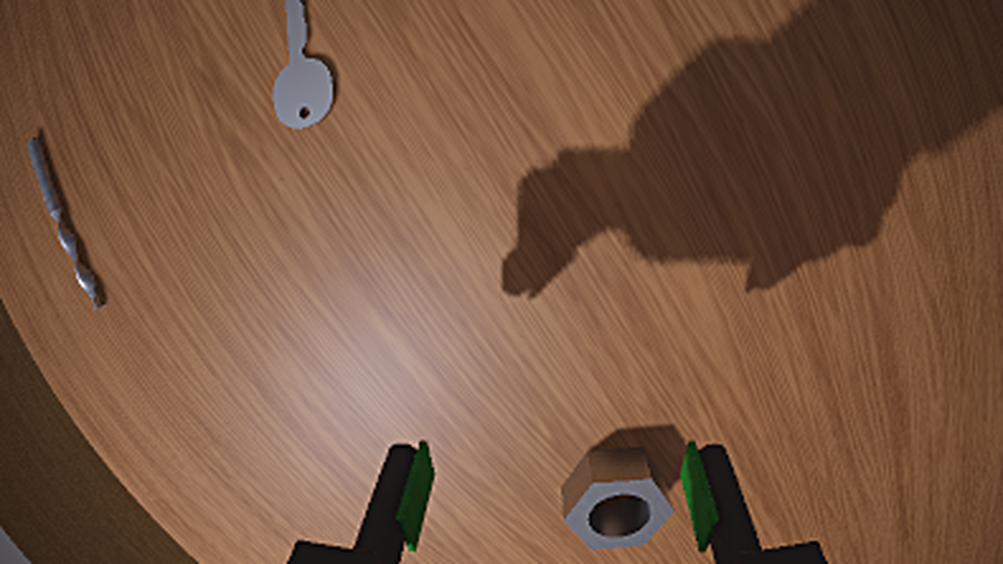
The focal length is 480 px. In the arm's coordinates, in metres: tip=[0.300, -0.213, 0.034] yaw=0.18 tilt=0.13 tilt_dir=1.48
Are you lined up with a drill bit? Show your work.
Drill bit: at (59, 212)
Going straight down, the gripper lands at: (552, 364)
Offset right in the image: about -0.235 m
Offset up in the image: about 0.074 m
Image right, in the arm's axes = (cos(yaw), sin(yaw)) = (cos(0.18), sin(0.18)) = (0.984, 0.179)
Image up, in the arm's axes = (-sin(yaw), cos(yaw)) = (-0.179, 0.984)
Move = offset right * image right + offset up * image up = -0.235 * (0.984, 0.179) + 0.074 * (-0.179, 0.984) = (-0.244, 0.031) m
Goal = tip + move = (0.300, -0.213) + (-0.244, 0.031) = (0.056, -0.182) m
Length of the move = sqrt((-0.244)^2 + 0.031^2) = 0.246 m
Lined up (within 0.02 m)? 0.246 >= 0.02, so no
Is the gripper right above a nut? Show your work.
Nut: at (615, 517)
Going straight down, the gripper lands at: (552, 364)
Offset right in the image: about 0.027 m
Offset up in the image: about -0.071 m
Image right, in the arm's axes = (cos(yaw), sin(yaw)) = (cos(0.18), sin(0.18)) = (0.984, 0.179)
Image up, in the arm's axes = (-sin(yaw), cos(yaw)) = (-0.179, 0.984)
Move = offset right * image right + offset up * image up = 0.027 * (0.984, 0.179) + (-0.071) * (-0.179, 0.984) = (0.039, -0.065) m
Goal = tip + move = (0.300, -0.213) + (0.039, -0.065) = (0.339, -0.278) m
Length of the move = sqrt(0.039^2 + (-0.065)^2) = 0.076 m
Lined up (within 0.02 m)? 0.076 >= 0.02, so no
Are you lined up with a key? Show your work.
Key: at (300, 72)
Going straight down, the gripper lands at: (552, 364)
Offset right in the image: about -0.084 m
Offset up in the image: about 0.107 m
Image right, in the arm's axes = (cos(yaw), sin(yaw)) = (cos(0.18), sin(0.18)) = (0.984, 0.179)
Image up, in the arm's axes = (-sin(yaw), cos(yaw)) = (-0.179, 0.984)
Move = offset right * image right + offset up * image up = -0.084 * (0.984, 0.179) + 0.107 * (-0.179, 0.984) = (-0.102, 0.090) m
Goal = tip + move = (0.300, -0.213) + (-0.102, 0.090) = (0.198, -0.123) m
Length of the move = sqrt((-0.102)^2 + 0.090^2) = 0.136 m
Lined up (within 0.02 m)? 0.136 >= 0.02, so no
